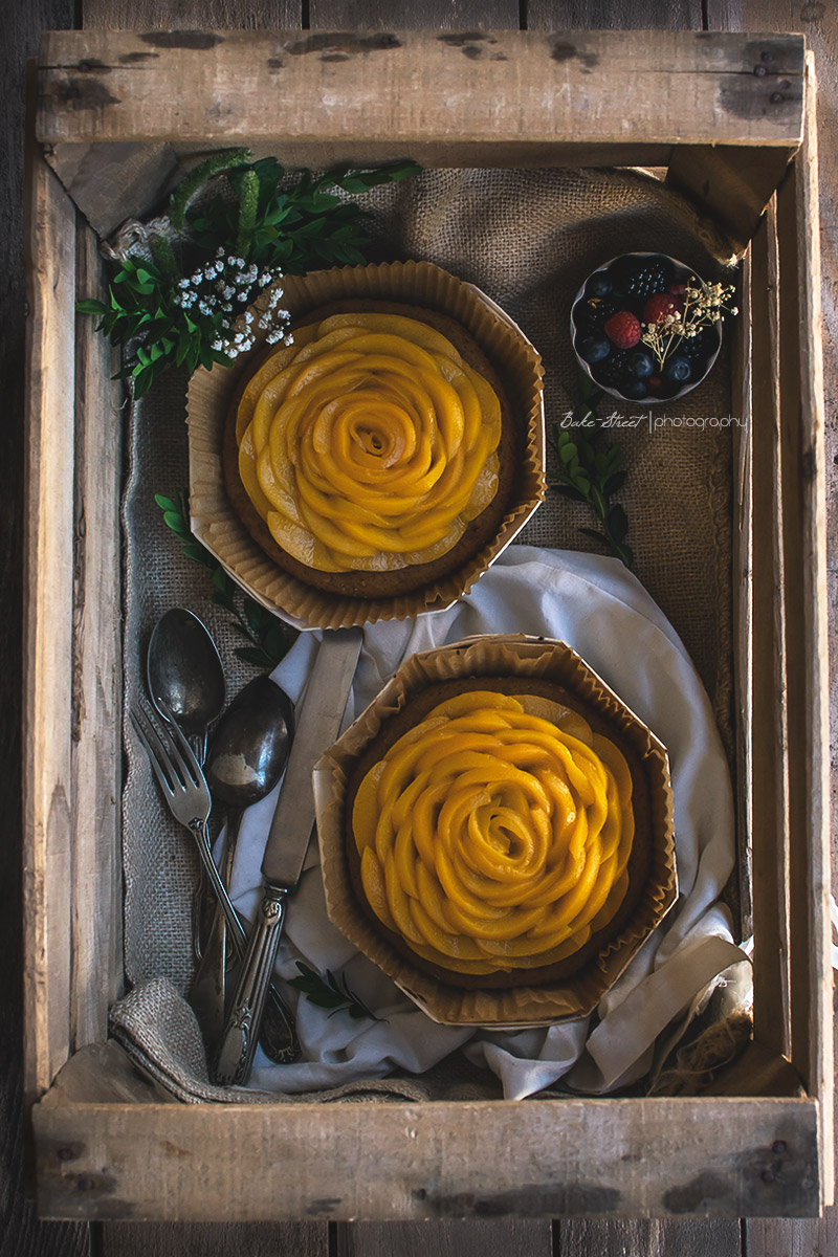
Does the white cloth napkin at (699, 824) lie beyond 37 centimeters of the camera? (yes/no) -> yes
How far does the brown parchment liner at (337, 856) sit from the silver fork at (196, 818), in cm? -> Roughly 8.1 centimeters in a straight line.
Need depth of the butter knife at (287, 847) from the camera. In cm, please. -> 75.5 centimeters, roughly.
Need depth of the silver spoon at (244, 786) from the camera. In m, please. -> Maybe 0.756 meters.
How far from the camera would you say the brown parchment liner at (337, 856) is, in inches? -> 28.7 inches or so.
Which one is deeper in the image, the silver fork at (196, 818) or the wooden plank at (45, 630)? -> That's the silver fork.
